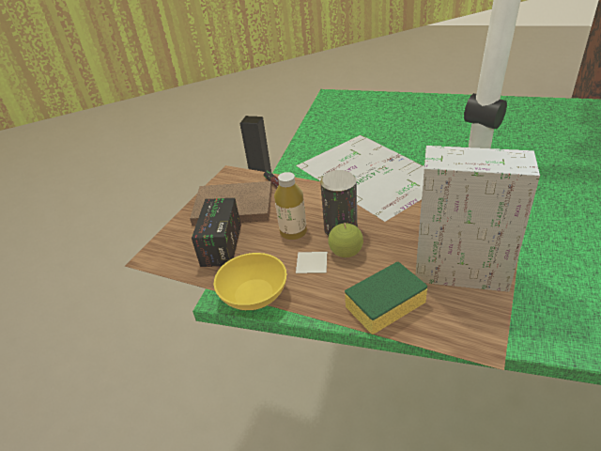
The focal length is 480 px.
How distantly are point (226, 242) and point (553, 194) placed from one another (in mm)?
673

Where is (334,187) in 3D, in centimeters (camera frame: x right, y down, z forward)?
(6.1, -6.7, 84.5)

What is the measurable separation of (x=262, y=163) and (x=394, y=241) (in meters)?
1.825

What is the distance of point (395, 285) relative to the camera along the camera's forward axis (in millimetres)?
760

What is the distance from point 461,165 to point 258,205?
0.458 m

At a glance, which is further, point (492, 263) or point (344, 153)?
point (344, 153)

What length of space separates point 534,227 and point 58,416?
5.610 ft

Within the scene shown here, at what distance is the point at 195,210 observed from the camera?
1002 millimetres

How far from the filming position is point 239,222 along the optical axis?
97.0 centimetres

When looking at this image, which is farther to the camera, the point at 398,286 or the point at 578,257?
the point at 578,257

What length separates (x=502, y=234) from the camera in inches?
27.88

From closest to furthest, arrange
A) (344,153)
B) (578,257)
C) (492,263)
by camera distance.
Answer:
(492,263), (578,257), (344,153)

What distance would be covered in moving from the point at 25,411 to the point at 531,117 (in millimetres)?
1948

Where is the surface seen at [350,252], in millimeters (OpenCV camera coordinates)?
(90, 48, 848)

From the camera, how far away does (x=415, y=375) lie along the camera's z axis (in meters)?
1.732

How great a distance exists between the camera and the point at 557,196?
37.86 inches

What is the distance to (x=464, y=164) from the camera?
669 millimetres

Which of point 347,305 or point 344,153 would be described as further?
point 344,153

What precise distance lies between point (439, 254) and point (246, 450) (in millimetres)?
1147

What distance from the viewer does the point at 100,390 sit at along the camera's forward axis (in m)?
1.821

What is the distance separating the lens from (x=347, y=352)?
1.838 metres

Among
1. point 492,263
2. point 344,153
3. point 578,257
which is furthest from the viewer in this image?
point 344,153

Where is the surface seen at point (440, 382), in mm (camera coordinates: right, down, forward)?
(505, 566, 1698)
